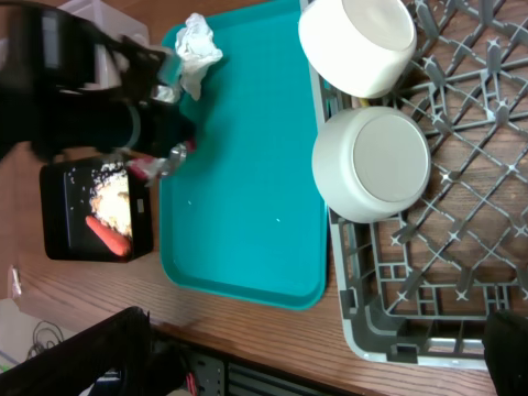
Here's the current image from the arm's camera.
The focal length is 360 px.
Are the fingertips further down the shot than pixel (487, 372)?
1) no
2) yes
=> 1)
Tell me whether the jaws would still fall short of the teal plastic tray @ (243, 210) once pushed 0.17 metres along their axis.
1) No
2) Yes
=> 2)
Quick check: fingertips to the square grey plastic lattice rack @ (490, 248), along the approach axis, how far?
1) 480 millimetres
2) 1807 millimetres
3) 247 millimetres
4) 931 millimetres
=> 3)
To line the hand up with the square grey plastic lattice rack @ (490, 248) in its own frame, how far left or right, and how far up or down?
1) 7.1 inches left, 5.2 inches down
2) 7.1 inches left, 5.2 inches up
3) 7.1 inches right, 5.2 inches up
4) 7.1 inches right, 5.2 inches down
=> 4)
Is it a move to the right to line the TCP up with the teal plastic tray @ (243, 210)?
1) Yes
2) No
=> 2)
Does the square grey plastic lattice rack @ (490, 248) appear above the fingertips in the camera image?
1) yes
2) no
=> 1)
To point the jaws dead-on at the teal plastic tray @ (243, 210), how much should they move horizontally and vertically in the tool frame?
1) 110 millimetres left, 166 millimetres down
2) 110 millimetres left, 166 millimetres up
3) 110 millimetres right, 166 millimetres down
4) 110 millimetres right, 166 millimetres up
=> 1)
